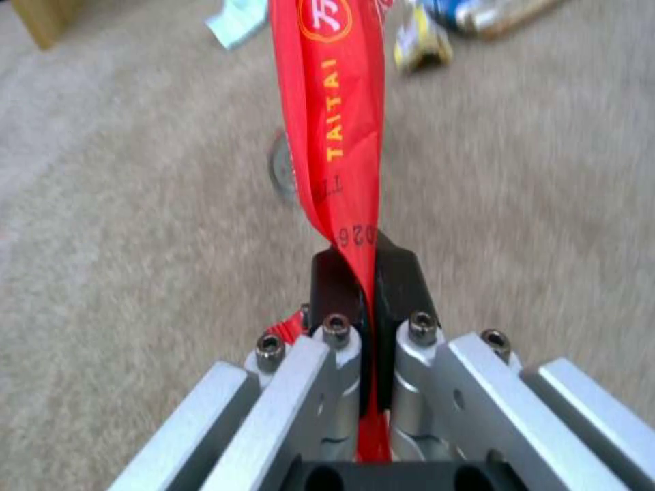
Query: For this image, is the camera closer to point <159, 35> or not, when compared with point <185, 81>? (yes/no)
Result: no
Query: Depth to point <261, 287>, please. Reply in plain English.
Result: Approximately 0.267 m.
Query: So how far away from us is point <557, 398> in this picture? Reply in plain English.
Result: Its depth is about 0.071 m.
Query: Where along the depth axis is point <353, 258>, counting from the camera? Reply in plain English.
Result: It's 0.110 m away.
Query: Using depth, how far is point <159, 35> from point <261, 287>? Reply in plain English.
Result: My estimate is 0.597 m.
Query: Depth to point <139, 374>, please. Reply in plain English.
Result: It's about 0.245 m away.
